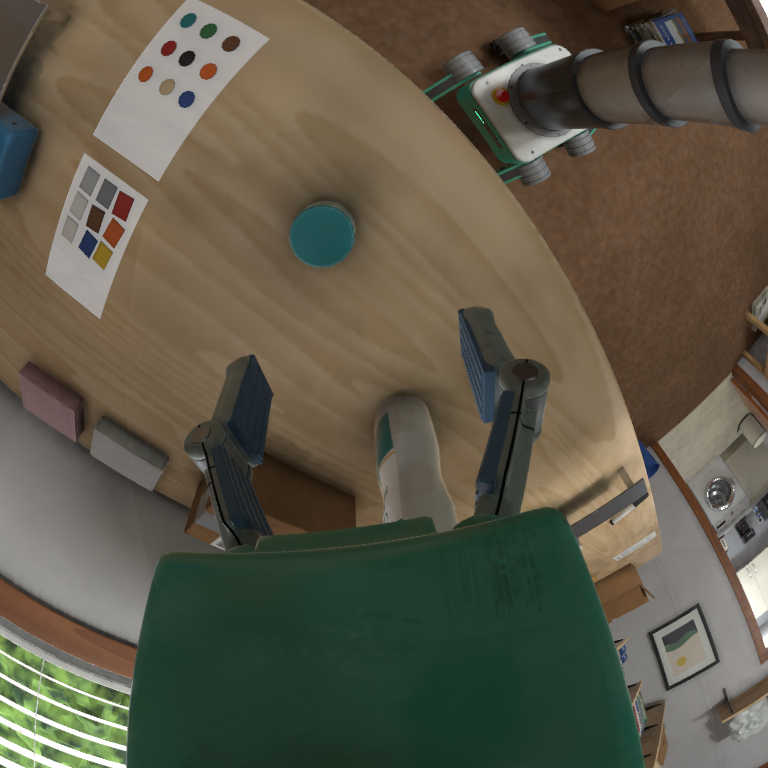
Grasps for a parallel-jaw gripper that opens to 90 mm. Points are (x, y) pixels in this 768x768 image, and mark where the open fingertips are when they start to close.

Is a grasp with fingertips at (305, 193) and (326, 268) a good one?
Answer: Yes

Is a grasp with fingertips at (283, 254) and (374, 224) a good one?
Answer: Yes

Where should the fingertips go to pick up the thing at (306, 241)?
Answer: [[285, 213], [364, 246]]

